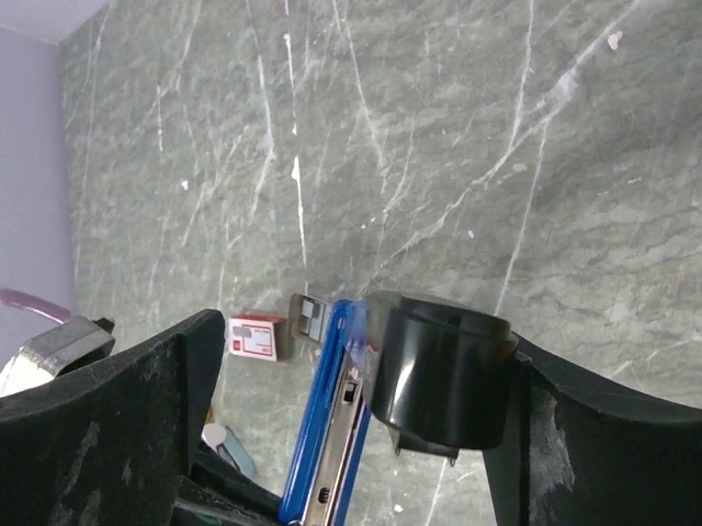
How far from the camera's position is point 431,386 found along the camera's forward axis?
0.095 m

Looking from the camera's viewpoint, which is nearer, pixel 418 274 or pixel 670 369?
pixel 670 369

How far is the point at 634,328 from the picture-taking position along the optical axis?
26.8 cm

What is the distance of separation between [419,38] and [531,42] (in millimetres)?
85

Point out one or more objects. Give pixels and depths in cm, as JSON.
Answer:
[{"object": "red-and-white box", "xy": [257, 336], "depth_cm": 45.3}]

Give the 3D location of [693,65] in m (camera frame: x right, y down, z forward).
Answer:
(0.181, -0.105, 0.245)

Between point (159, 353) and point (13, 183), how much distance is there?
775mm

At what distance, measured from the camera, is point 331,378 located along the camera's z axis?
0.236m

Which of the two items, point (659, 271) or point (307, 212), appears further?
point (307, 212)

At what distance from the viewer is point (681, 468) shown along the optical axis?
0.167 ft

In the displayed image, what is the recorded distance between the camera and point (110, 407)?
0.083 metres

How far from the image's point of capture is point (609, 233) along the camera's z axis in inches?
10.79

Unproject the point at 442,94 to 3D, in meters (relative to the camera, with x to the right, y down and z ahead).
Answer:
(0.065, -0.120, 0.337)

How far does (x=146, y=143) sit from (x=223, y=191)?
0.170 meters

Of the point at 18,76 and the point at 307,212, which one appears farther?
the point at 18,76

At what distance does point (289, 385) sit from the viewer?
1.486 feet

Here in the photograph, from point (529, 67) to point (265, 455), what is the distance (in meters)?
0.415

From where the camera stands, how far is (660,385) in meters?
0.261
